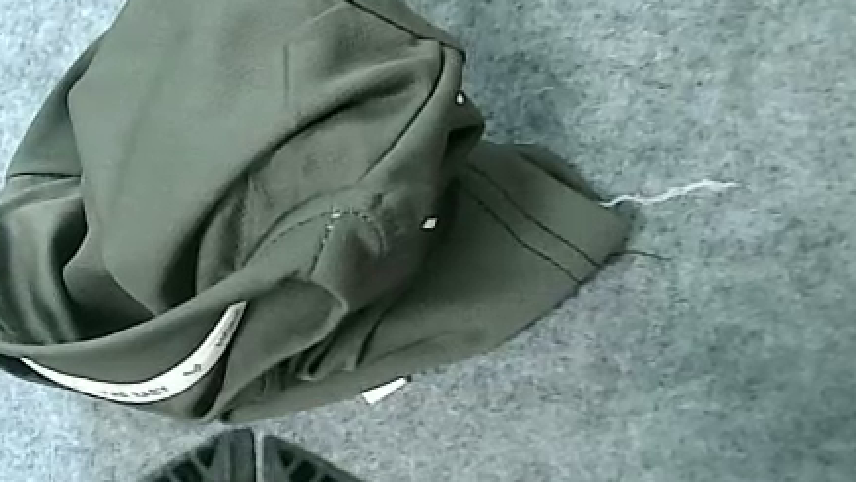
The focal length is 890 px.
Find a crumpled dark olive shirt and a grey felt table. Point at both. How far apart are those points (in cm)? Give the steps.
Crumpled dark olive shirt: at (250, 181), depth ≈ 20.2 cm
Grey felt table: at (782, 418), depth ≈ 21.0 cm
Difference across the image ≈ 13.6 cm
Depth difference = 21.0 − 20.2 = 0.8 cm
Straight-line distance = √(difference across the image² + depth difference²) = √(13.6² + 0.8²) = 13.6 cm
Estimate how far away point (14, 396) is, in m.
0.314
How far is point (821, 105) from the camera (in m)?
0.221
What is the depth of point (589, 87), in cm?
24.7
